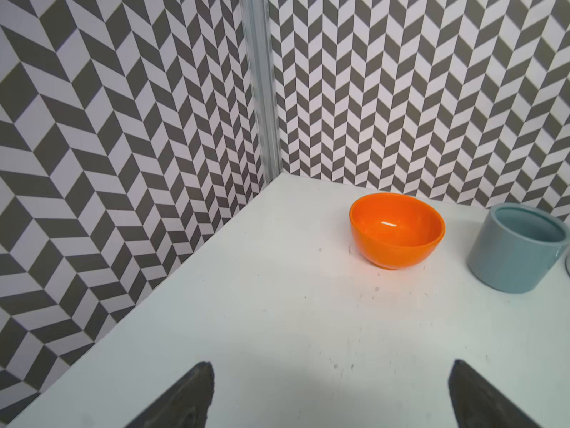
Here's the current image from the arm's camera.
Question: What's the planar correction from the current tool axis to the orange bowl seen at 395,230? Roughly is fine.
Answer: Right by 13 centimetres and down by 9 centimetres

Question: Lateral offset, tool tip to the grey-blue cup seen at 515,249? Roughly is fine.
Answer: Right by 22 centimetres

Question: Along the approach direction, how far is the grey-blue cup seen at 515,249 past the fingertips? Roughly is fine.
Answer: About 16 centimetres

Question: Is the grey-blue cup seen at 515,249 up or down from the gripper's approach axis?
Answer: Down

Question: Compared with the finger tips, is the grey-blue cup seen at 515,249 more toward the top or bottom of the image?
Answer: Top

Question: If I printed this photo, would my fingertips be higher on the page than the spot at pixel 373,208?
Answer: No

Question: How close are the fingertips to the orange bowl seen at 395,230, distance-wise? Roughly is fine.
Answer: About 31 centimetres

